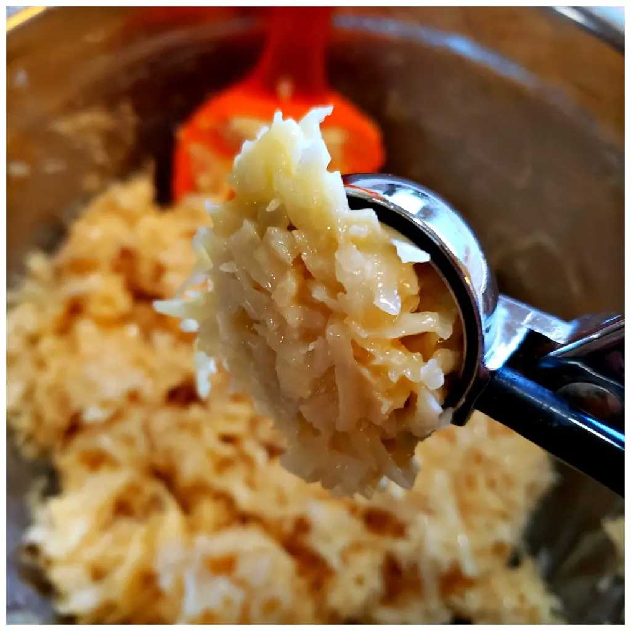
Of the orange silicone spatula and the scoop handle located at (556, 426), the shallower in depth is the scoop handle.
Measured from the camera, point (150, 185) sits behind the scoop of coconut mixture located at (320, 313) by 11.0 centimetres.
The metal cookie scoop located at (515, 341) is at a depth of 13.1 centimetres.
In camera coordinates, point (180, 175) has a depth of 23.8 centimetres.
Point (583, 133) sits 20.4 centimetres from the camera.
Going straight from the metal cookie scoop located at (515, 341) to the scoop handle located at (556, 426) covers 1.5 centimetres.
The camera sees point (130, 467) at a depth of 20.4 centimetres.
Between the scoop of coconut mixture located at (320, 313) and the orange silicone spatula located at (272, 94), the distance is 11.2 centimetres.
